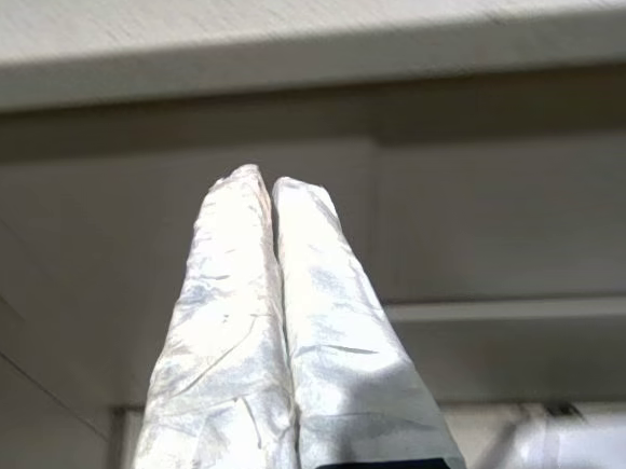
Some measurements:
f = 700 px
### State how much farther from the camera the spot at pixel <451, 145> is than the spot at pixel <622, 10>. [cm] A rough figure will do. Don't use digits.
ten centimetres

### Let me know the depth of the spot at pixel <618, 31>. [cm] A rough figure will do. Don't use digits.
thirty-seven centimetres

### Can you see whether the spot at pixel <254, 128> or the spot at pixel <503, 51> is farther from the camera?
the spot at pixel <254, 128>

### How far into the scene is the spot at pixel <53, 205>, counting from the camera in cm? A rough figure will do. Don't use digits.
fifty-two centimetres

